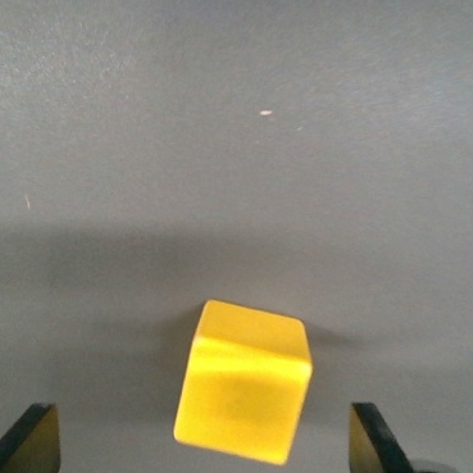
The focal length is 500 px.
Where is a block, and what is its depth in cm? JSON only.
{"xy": [250, 358], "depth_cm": 19.8}
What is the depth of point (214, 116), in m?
0.23
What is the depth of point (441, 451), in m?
0.26
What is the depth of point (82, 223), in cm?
24.2
